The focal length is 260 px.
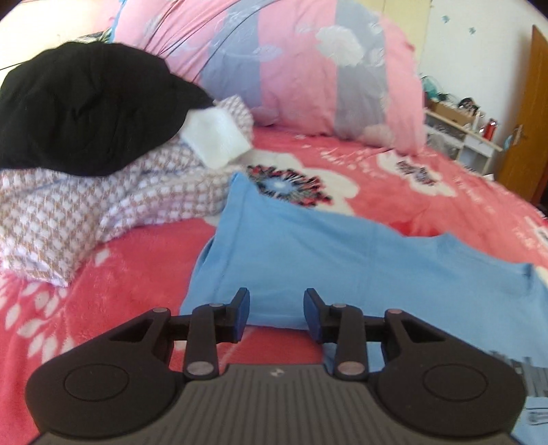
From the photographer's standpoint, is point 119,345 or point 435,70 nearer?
point 119,345

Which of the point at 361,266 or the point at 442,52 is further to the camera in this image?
the point at 442,52

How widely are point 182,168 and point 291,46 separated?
36.9 cm

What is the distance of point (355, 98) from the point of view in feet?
1.61

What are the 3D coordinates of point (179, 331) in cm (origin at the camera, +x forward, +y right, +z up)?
(9.0, -3.7, -3.7)

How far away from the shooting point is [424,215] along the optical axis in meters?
0.35

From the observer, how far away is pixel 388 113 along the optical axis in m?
0.52

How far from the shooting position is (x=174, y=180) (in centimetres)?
23.5

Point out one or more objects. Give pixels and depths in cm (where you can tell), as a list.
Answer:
- wall (455, 41)
- checked cloth (75, 205): 16.0 cm
- black garment (89, 106): 16.2 cm
- bed (445, 205): 42.6 cm

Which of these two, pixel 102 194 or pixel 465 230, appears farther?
pixel 465 230

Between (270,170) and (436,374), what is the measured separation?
1.125 ft

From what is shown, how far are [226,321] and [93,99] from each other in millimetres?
226

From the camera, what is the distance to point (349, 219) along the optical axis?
26.7 cm

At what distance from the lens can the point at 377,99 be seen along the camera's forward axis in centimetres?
49.6

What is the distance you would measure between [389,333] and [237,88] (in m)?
0.52

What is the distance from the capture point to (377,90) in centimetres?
48.3

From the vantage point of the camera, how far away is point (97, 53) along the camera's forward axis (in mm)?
170

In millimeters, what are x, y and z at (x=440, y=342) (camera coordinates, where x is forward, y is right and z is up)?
(64, 52, -34)
